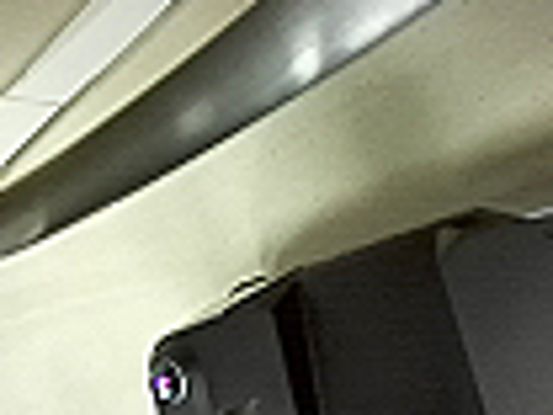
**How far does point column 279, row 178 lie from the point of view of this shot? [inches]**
About 32.5 in.

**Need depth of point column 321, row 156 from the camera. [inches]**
Its depth is about 30.3 in.

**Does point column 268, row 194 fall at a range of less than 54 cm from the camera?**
No

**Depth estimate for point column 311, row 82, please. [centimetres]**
The depth is 16.6 cm.

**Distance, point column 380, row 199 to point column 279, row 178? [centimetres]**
19.2 cm or so.

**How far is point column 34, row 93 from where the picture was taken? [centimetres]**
Around 96.5 cm.

